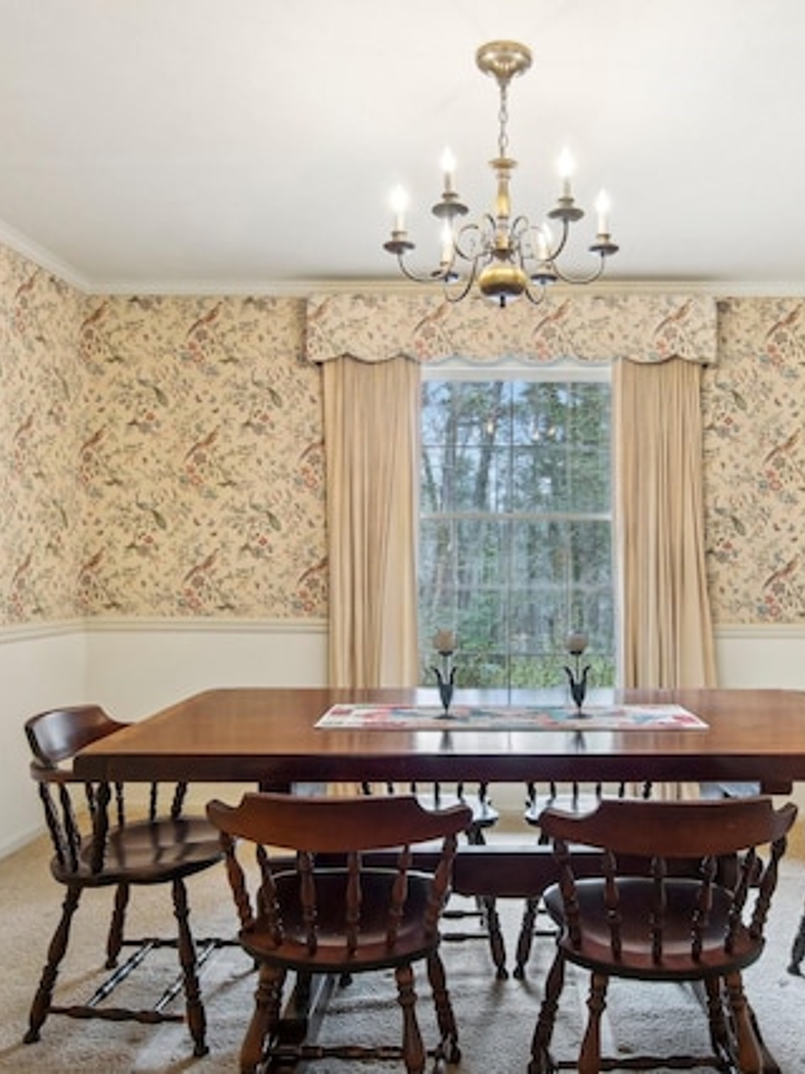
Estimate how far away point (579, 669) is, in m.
2.728
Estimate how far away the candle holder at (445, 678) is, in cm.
272.7
